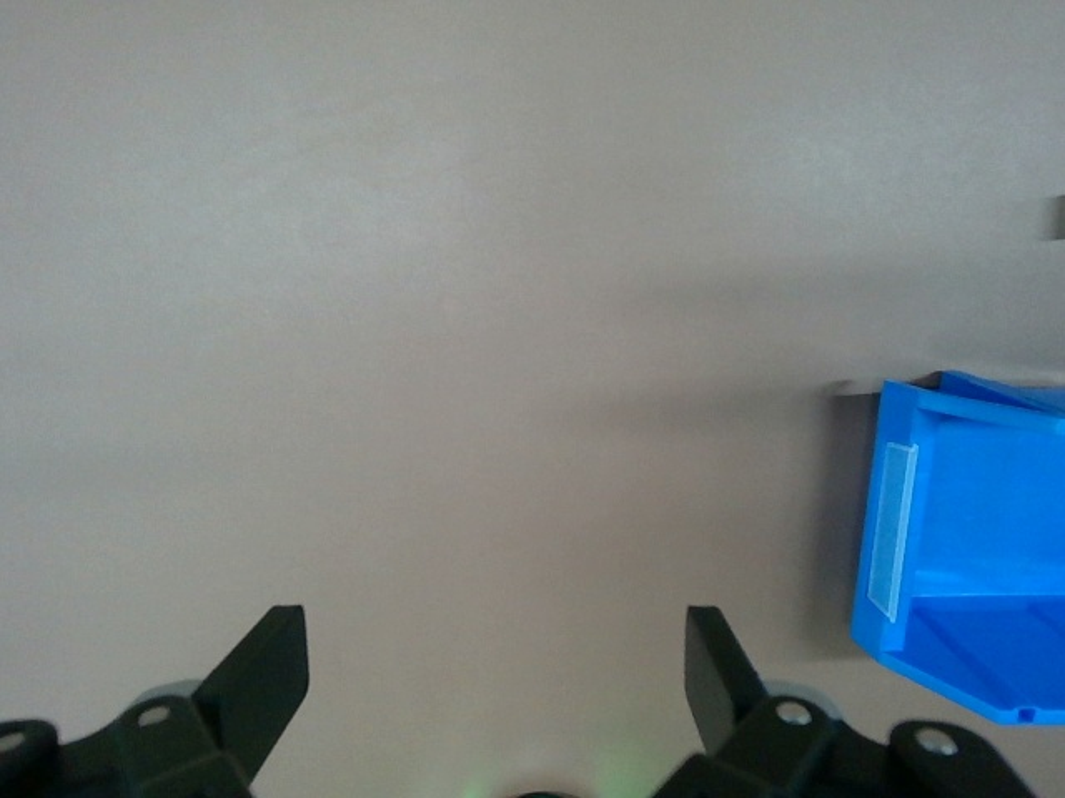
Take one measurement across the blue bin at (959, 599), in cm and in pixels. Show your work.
Real size ~ 27.0 cm
Edges: (958, 373), (958, 702)
Size in pixels = 702 - 373 = 329 px
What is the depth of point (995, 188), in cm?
52.4
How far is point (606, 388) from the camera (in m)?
0.571
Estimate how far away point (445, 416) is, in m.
0.580
